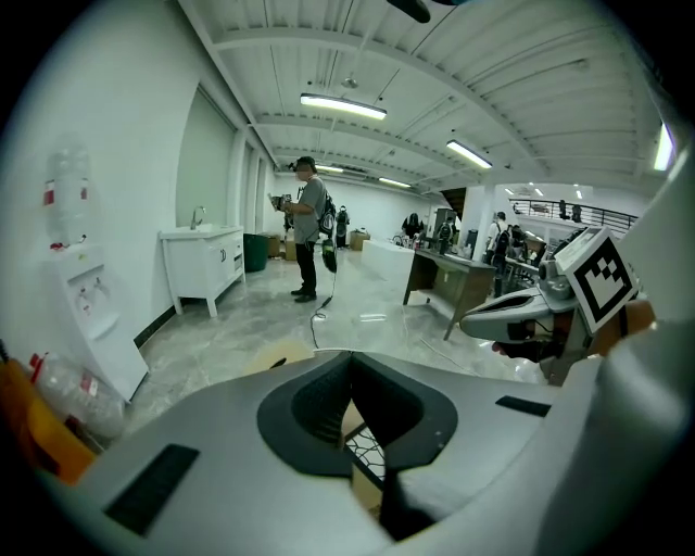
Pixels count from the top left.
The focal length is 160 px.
Input: How much is the distance from the spot at pixel column 305, row 290 to the spot at pixel column 383, row 201 in m?
Output: 4.40 metres.
Input: How much is the distance from the spot at pixel column 485, row 370 to the spot at pixel column 405, row 172 in m?
Output: 5.22 metres.
Input: How much is the distance from the spot at pixel column 444, row 184 to the spot at pixel column 442, row 258 in m?
Output: 4.59 metres.
Input: Give the depth of the spot at pixel column 485, row 370 relative to the camera. Give it in m.
Output: 1.02 metres.
